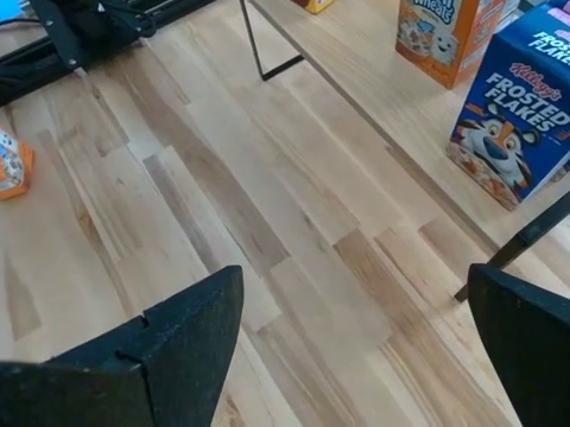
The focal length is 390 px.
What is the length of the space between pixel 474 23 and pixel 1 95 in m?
0.65

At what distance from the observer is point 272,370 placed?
40.0 centimetres

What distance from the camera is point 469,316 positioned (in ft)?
1.28

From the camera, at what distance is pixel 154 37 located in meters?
0.64

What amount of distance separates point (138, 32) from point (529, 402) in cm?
68.6

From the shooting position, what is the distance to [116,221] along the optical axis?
1.650ft

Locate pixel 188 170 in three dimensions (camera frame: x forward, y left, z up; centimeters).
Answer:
(52.1, 12.5, 5.7)

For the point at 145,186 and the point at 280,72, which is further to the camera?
the point at 280,72

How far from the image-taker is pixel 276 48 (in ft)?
1.96

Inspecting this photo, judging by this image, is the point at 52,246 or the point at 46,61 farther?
the point at 46,61

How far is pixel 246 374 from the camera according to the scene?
15.82 inches

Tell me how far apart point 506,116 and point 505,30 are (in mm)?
53

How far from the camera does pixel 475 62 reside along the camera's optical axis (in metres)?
0.32

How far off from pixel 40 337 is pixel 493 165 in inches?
19.31

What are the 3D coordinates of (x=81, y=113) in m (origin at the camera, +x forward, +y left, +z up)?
(0.590, 0.294, 0.146)

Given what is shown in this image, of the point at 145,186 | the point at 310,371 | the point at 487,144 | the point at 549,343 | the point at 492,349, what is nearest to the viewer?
the point at 549,343

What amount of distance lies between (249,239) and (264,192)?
0.208ft

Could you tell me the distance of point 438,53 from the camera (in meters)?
0.32

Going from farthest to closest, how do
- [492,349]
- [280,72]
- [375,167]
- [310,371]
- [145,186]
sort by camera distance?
[280,72] → [145,186] → [375,167] → [310,371] → [492,349]

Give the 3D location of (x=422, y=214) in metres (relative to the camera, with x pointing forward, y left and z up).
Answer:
(0.447, -0.164, -0.001)

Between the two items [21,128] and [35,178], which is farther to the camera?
[21,128]

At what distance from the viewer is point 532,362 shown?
0.240ft

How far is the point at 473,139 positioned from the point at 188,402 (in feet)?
0.86
